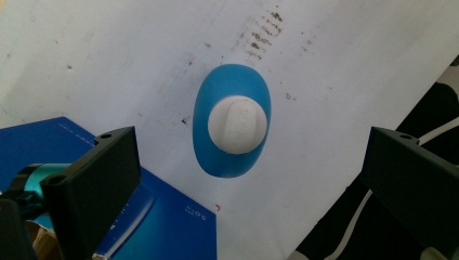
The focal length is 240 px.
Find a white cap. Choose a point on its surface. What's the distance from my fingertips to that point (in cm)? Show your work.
Where the fingertips would meet: pixel (249, 145), depth ≈ 11.4 cm
White cap: pixel (238, 121), depth ≈ 12.2 cm
Ahead = object depth − fingertip depth = 12.2 − 11.4 = 0.8 cm
Right of the fingertips ≈ -0.5 cm
Down from the fingertips ≈ -1.2 cm
Total distance = √(ahead² + right² + down²) = √(0.8² + (-0.5)² + (-1.2)²) = 1.5 cm
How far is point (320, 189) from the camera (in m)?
0.355
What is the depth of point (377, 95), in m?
0.331
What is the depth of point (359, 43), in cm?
31.4
